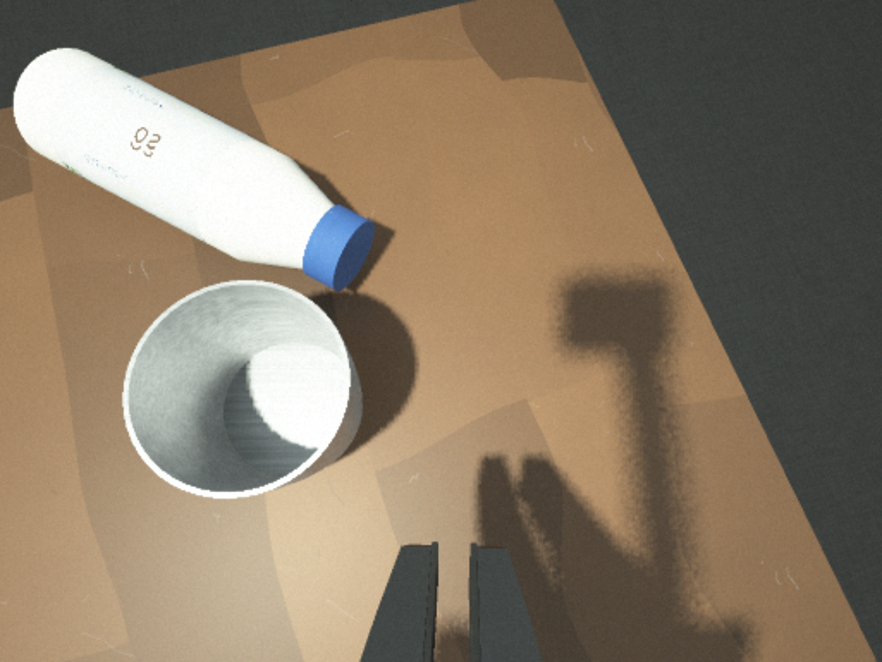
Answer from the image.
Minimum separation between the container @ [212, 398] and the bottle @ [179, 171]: 17 millimetres
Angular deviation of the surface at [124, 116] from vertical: 89 deg
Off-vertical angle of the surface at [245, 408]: 90 deg
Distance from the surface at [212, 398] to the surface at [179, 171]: 80 millimetres
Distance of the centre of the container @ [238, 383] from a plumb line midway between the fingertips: 72 millimetres
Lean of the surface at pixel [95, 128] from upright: 66 deg
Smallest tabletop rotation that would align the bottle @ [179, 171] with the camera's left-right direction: 28 deg
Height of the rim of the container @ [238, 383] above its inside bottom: 57 millimetres
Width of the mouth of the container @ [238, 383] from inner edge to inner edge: 57 millimetres
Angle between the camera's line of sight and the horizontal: 75 deg
